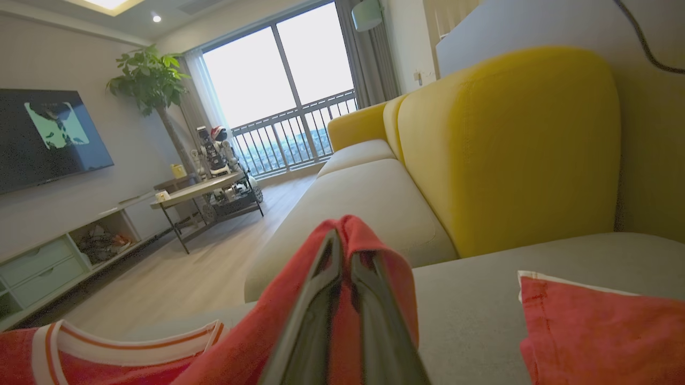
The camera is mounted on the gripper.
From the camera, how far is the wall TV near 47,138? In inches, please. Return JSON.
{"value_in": 78.5}

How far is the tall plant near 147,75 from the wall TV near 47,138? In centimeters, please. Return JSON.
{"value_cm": 126.5}

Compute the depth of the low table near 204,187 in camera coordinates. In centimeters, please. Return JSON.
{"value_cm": 204.3}

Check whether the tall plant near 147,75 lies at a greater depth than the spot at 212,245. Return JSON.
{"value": true}

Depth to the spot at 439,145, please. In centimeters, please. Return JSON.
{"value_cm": 59.7}

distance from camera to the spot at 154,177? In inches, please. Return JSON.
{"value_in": 118.3}

